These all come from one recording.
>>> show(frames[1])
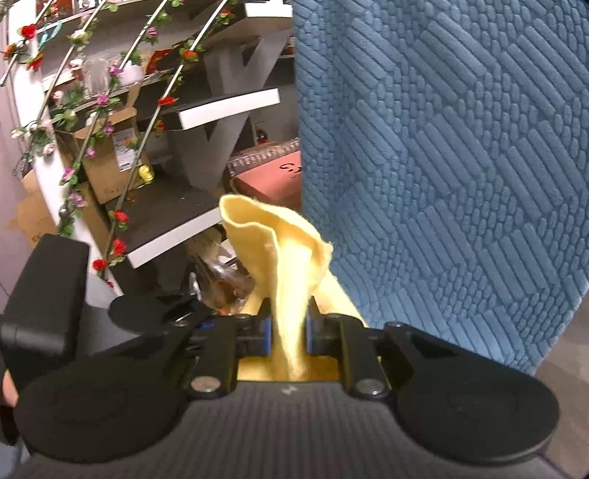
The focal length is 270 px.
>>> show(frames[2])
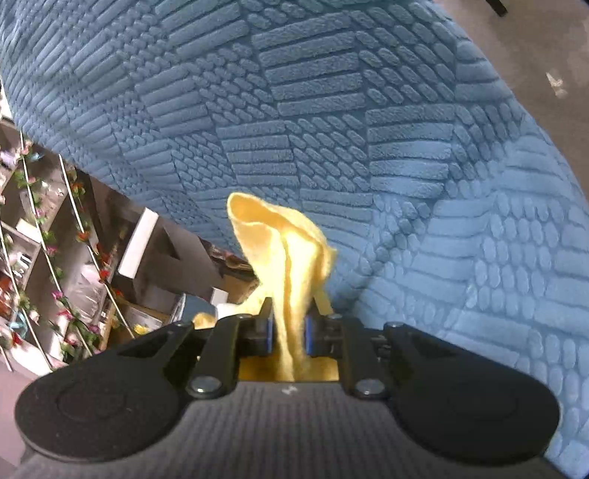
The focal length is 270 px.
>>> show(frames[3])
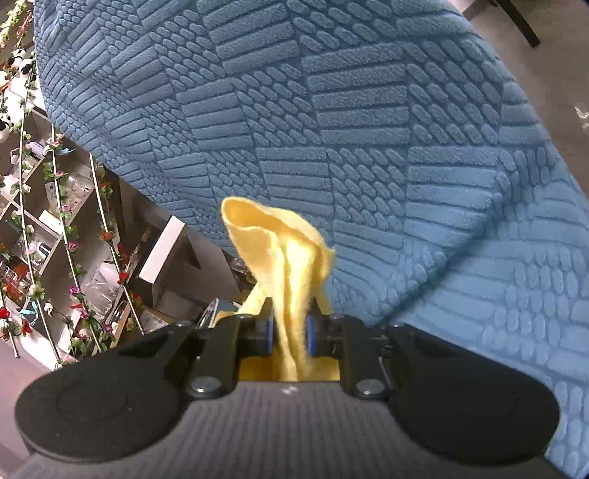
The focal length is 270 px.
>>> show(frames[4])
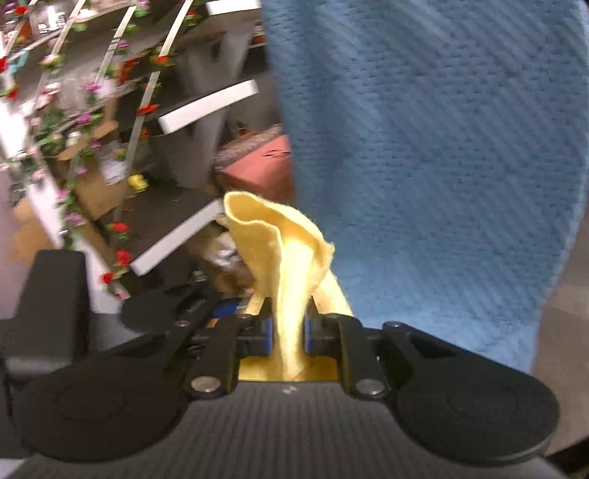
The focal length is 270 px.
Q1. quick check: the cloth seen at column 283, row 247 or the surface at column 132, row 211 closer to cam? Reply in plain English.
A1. Pretty sure it's the cloth seen at column 283, row 247.

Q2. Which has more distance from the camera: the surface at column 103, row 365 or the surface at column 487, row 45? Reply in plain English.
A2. Farther: the surface at column 487, row 45

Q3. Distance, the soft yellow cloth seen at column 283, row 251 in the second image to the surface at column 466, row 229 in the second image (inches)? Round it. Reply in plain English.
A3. The distance is about 4 inches.

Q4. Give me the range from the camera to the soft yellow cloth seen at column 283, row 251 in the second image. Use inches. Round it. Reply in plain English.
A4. It's roughly 5 inches from the lens.

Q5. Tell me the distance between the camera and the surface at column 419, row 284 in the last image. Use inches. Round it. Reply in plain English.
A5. It's about 11 inches away.

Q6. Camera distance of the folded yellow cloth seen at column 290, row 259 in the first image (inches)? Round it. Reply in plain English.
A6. 5 inches from the camera.

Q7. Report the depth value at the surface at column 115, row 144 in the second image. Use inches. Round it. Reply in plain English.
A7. Roughly 9 inches.

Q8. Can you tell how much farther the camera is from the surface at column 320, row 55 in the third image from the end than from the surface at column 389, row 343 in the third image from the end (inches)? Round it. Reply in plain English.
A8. It's 2 inches deeper.

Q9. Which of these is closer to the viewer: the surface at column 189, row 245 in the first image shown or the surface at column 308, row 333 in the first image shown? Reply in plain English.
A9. Closer: the surface at column 308, row 333 in the first image shown

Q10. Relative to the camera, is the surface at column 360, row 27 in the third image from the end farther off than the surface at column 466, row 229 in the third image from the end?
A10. nope

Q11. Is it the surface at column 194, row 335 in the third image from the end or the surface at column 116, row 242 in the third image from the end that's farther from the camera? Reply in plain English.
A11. The surface at column 116, row 242 in the third image from the end is the farther one.

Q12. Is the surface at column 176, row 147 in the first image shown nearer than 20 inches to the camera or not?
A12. nope

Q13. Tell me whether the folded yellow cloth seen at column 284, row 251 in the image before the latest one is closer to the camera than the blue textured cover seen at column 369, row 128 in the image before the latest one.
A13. yep

